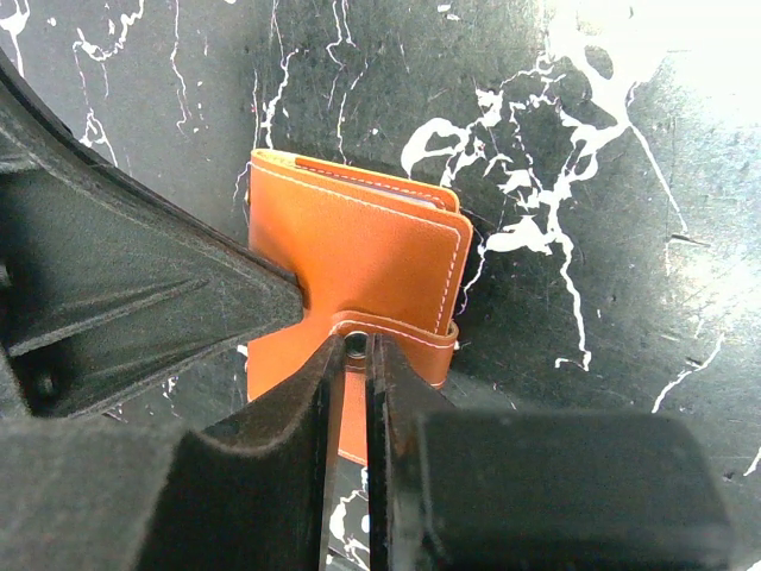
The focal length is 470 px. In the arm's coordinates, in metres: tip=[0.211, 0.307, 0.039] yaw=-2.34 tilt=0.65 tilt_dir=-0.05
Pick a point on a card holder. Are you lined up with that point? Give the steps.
Card holder: pixel (373, 244)
Going straight down, the gripper lands at: (357, 340)
Offset right in the picture ~ 0.004 m
Offset up in the picture ~ 0.032 m
Picture right, in the arm's axes = (cos(yaw), sin(yaw)) = (cos(-2.34), sin(-2.34)) = (-0.696, -0.718)
Picture up, in the arm's axes = (-sin(yaw), cos(yaw)) = (0.718, -0.696)
Move = offset right * picture right + offset up * picture up = 0.004 * (-0.696, -0.718) + 0.032 * (0.718, -0.696) = (0.020, -0.025) m
Goal = tip + move = (0.211, 0.307) + (0.020, -0.025) = (0.231, 0.282) m
Length of the move = sqrt(0.020**2 + (-0.025)**2) = 0.032 m
Lined up (within 0.02 m)? 0.032 >= 0.02, so no
